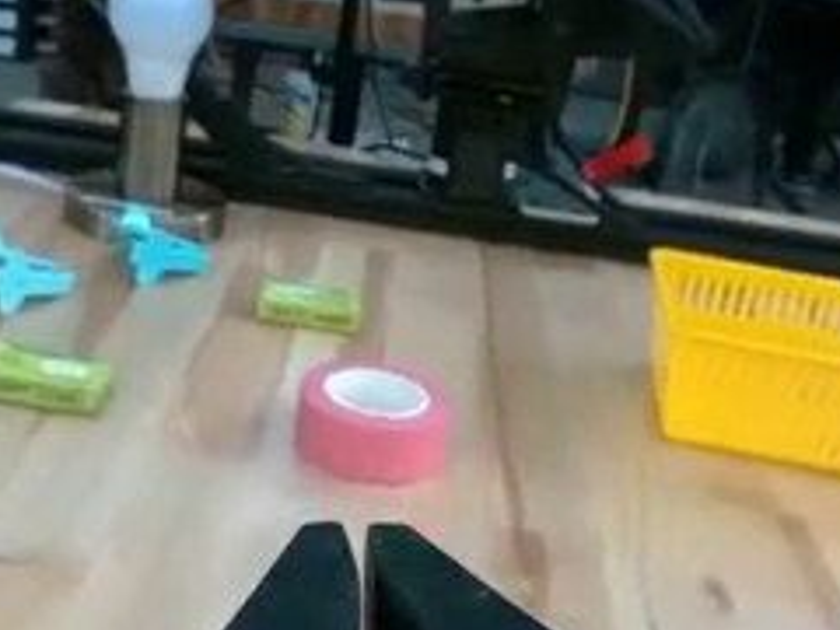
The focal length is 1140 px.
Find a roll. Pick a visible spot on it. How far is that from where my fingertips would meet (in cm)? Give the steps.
Where the fingertips would meet: at (379, 585), depth ≈ 10.9 cm
Roll: at (372, 411), depth ≈ 46.9 cm
Forward = object depth - fingertip depth = 46.9 - 10.9 = 36.0 cm
Right of the fingertips ≈ 3.2 cm
Down from the fingertips ≈ -1.0 cm
Total distance = sqrt(forward^2 + right^2 + down^2) = sqrt(36.0^2 + 3.2^2 + (-1.0)^2) = 36.2 cm
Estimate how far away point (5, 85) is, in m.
0.814
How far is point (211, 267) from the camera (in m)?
0.635
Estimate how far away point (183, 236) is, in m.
0.661
